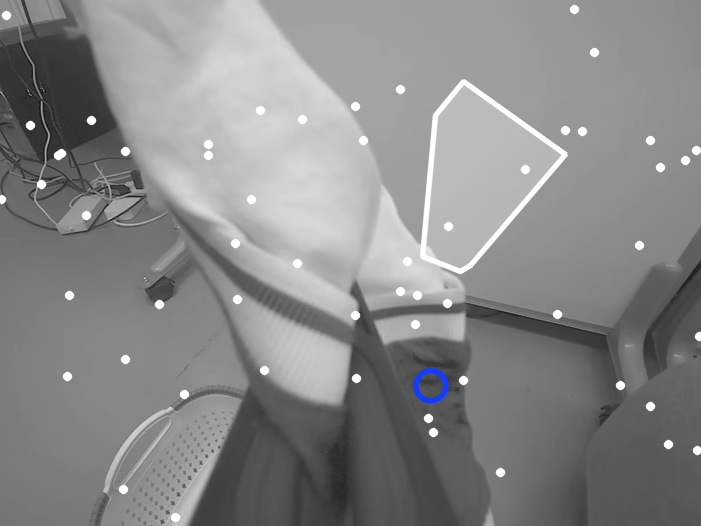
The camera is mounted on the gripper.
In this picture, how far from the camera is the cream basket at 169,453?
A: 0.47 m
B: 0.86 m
A: 0.47 m
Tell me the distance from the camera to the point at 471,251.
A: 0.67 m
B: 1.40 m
A: 0.67 m
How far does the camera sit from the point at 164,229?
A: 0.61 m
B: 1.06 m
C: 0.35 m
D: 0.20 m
B: 1.06 m
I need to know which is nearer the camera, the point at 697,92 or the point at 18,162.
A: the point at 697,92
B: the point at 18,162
A: the point at 697,92
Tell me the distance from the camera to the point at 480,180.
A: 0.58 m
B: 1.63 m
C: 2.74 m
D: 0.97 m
A: 0.58 m
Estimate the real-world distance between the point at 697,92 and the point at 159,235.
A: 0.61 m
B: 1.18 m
B: 1.18 m
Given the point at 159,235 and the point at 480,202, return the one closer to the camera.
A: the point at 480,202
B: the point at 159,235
A: the point at 480,202
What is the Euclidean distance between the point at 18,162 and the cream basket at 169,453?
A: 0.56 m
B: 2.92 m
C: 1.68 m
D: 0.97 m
C: 1.68 m
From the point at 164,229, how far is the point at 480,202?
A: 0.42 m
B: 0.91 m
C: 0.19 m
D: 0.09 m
B: 0.91 m
